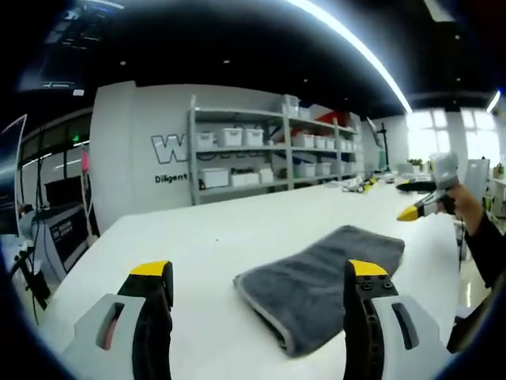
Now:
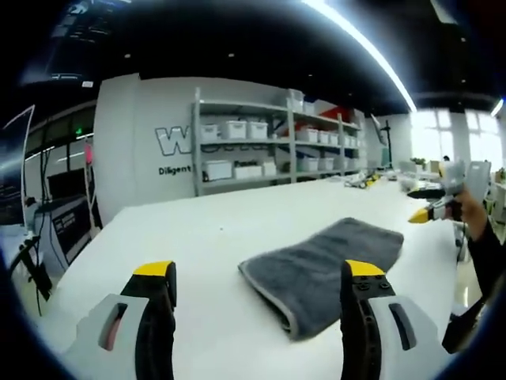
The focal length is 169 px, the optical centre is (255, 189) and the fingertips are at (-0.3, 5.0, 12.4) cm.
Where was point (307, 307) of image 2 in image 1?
[303, 324]
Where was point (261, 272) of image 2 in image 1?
[256, 286]
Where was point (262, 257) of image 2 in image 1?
[258, 270]
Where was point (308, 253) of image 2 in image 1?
[305, 266]
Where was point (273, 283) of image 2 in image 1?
[269, 298]
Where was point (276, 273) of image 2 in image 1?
[271, 287]
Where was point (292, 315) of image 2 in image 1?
[288, 333]
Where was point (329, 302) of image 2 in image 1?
[326, 317]
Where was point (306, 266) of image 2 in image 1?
[303, 279]
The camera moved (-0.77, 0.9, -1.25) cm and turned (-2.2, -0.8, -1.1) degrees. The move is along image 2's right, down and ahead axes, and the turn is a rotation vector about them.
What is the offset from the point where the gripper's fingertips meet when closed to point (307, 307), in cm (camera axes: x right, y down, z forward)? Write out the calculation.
Same point in image 1: (303, 324)
Lens distortion: too large to triangulate
Estimated depth ≈ 16.8 cm
Right of the camera ≈ 6.5 cm
Down from the camera ≈ 15.0 cm
Offset = (right, down, depth) - fingertips = (6.5, 15.0, 16.8) - (-0.3, 5.0, 12.4) = (6.8, 10.0, 4.4) cm
Is that point where the fingertips would close? no
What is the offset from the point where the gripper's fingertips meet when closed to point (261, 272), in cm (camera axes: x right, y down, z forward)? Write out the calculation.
Same point in image 1: (256, 286)
Lens distortion: too large to triangulate
Estimated depth ≈ 25.3 cm
Right of the camera ≈ 0.9 cm
Down from the camera ≈ 13.7 cm
Offset = (right, down, depth) - fingertips = (0.9, 13.7, 25.3) - (-0.3, 5.0, 12.4) = (1.2, 8.7, 12.9) cm
Is that point where the fingertips would close? no
